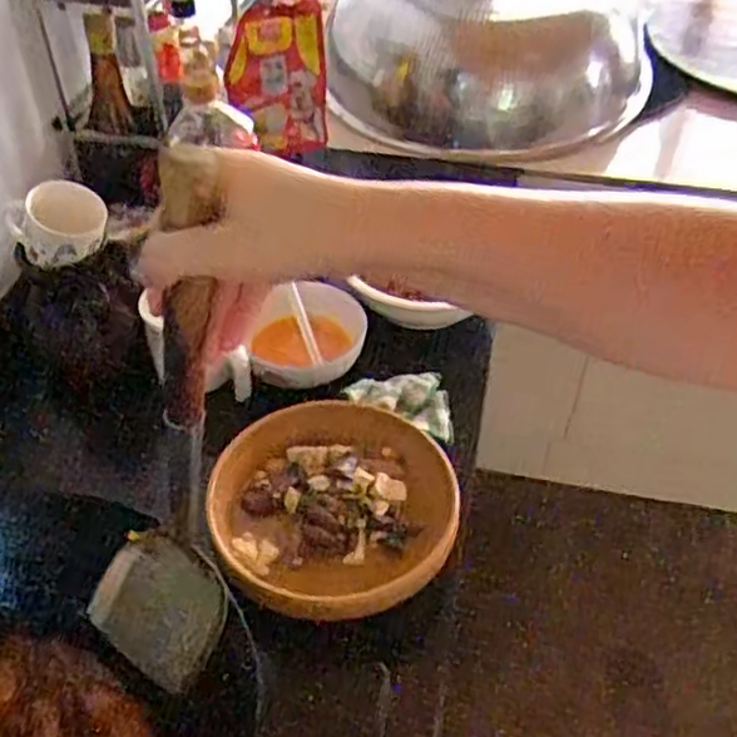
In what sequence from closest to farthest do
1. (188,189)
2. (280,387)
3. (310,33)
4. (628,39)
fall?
1. (188,189)
2. (280,387)
3. (310,33)
4. (628,39)

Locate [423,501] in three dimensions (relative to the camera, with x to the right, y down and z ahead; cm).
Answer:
(5.2, 13.0, 78.5)

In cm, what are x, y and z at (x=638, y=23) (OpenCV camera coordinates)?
(50.0, -63.9, 155.4)

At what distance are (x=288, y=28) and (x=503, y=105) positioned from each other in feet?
1.233

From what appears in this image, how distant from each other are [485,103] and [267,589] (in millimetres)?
922

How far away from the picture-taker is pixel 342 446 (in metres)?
0.800

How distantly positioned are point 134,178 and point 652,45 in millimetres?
1039

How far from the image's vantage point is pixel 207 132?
88.4cm

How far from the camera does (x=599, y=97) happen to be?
4.582ft

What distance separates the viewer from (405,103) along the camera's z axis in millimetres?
1311

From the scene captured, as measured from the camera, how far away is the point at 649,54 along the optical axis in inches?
60.28

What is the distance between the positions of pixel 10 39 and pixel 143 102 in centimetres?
16.4

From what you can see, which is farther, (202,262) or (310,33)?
(310,33)

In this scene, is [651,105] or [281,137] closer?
[281,137]

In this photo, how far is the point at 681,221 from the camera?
0.392 m

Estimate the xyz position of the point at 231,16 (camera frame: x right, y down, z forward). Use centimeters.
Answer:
(-20.5, -52.0, 121.8)

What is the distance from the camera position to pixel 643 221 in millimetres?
391

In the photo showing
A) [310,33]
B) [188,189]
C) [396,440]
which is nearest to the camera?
[188,189]

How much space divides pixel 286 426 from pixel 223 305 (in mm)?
393

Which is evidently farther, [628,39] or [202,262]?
[628,39]

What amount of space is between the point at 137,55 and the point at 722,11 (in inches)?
46.11

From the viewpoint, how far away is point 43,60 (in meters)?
0.968

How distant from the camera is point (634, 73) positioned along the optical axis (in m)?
1.420
